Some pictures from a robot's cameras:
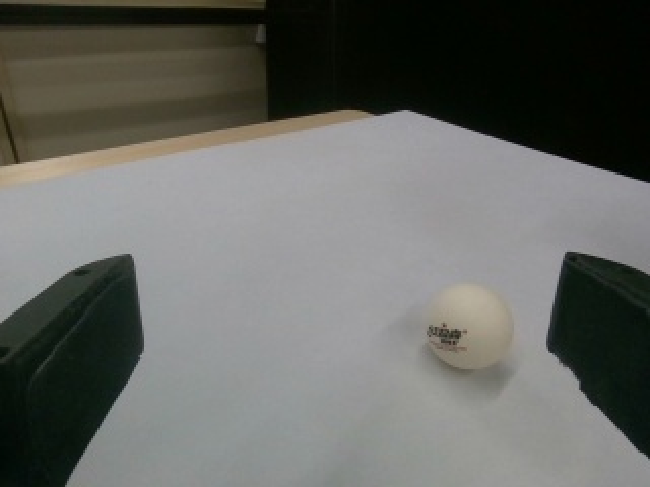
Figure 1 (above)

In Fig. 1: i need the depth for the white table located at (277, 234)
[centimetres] 30.6 centimeters
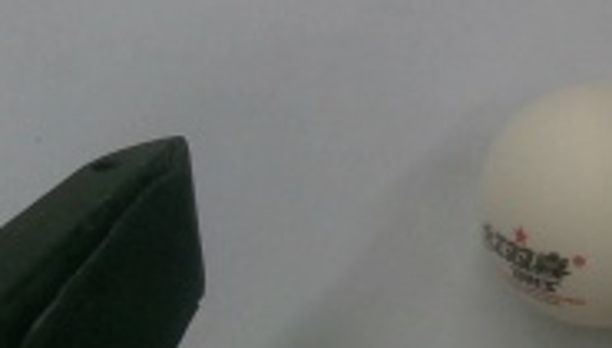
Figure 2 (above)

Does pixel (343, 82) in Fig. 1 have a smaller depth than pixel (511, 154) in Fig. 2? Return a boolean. False
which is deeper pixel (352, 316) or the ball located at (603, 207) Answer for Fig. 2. Pixel (352, 316)
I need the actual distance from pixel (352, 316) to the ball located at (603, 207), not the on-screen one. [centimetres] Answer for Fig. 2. 5.1 centimeters
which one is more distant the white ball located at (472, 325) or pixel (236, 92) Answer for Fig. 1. Pixel (236, 92)
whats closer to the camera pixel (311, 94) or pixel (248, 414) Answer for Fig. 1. Pixel (248, 414)
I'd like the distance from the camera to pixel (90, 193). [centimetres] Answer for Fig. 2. 7.8 centimeters
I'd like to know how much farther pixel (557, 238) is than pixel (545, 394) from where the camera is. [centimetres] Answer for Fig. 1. 13.3 centimeters
